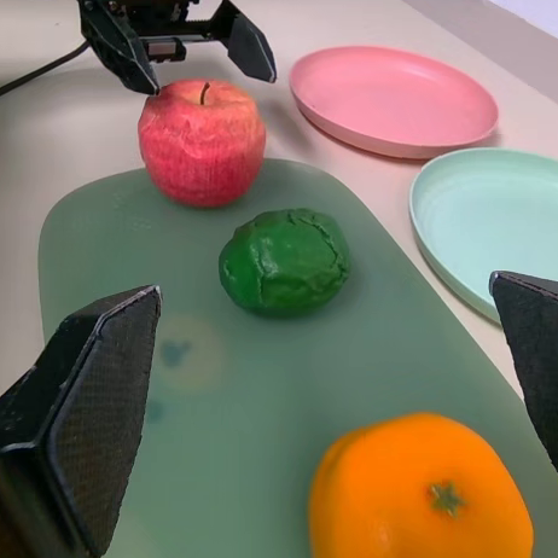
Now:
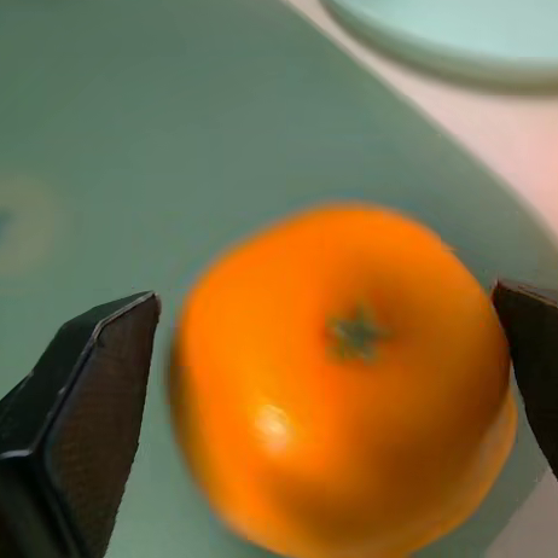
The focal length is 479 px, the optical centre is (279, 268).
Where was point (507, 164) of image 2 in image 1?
hidden
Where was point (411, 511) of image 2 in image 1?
out of view
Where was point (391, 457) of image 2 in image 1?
out of view
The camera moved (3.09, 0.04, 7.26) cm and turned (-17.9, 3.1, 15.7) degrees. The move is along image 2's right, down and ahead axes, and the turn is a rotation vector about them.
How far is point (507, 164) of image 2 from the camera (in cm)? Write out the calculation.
In image 1: hidden, so can't triangulate
Depth by eye: about 17.9 cm
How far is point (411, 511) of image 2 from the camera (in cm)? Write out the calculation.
In image 1: out of view, so can't triangulate
Depth by eye: about 7.6 cm
